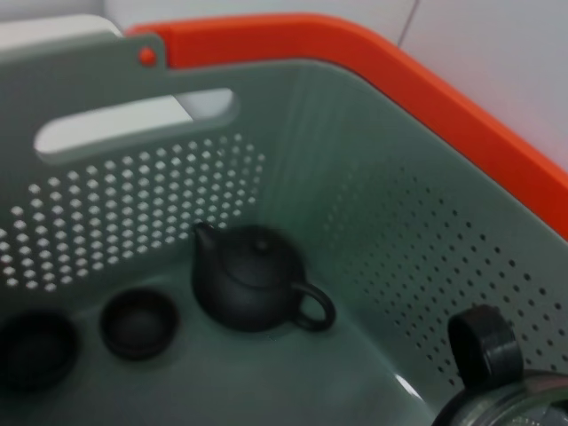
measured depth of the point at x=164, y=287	38.6 cm.
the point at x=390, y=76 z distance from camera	30.8 cm.
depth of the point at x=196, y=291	37.6 cm.
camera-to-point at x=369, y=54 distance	31.4 cm.
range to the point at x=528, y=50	27.5 cm.
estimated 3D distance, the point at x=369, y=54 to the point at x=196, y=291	19.4 cm.
